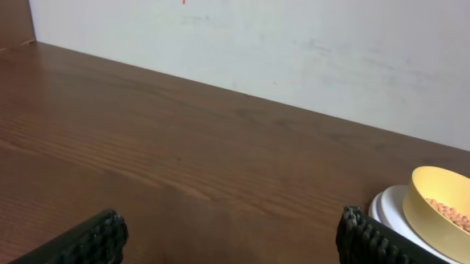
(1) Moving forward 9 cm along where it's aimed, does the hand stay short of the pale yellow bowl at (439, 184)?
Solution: Yes.
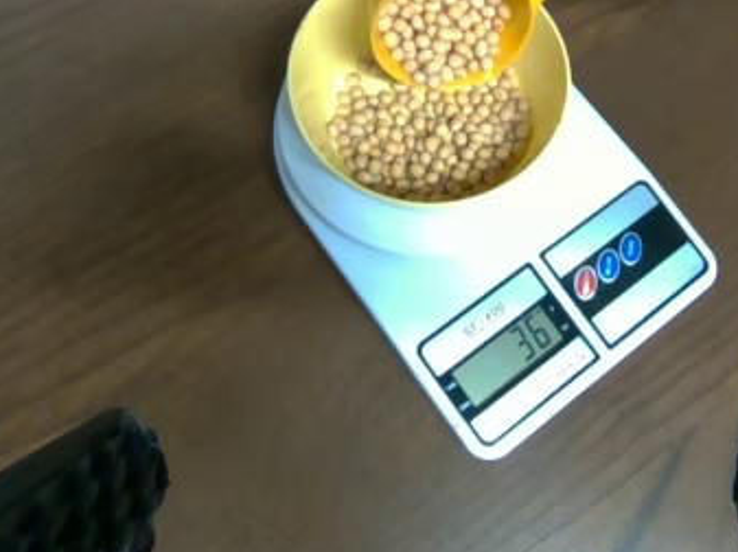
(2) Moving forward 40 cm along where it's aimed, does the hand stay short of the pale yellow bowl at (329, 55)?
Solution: No.
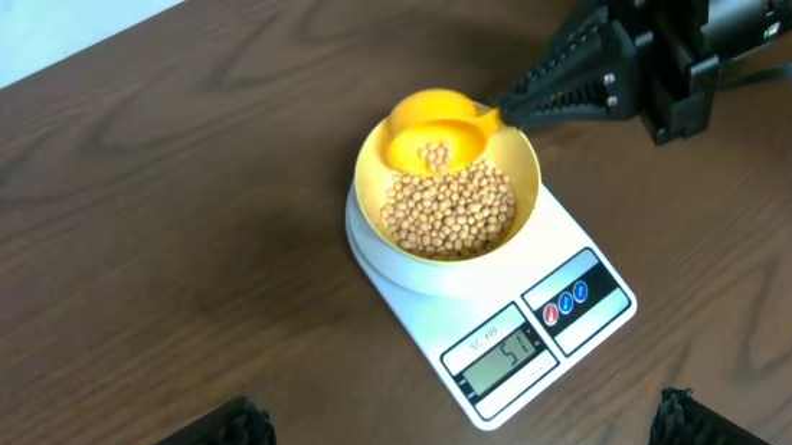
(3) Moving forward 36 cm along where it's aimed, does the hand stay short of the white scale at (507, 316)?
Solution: No.
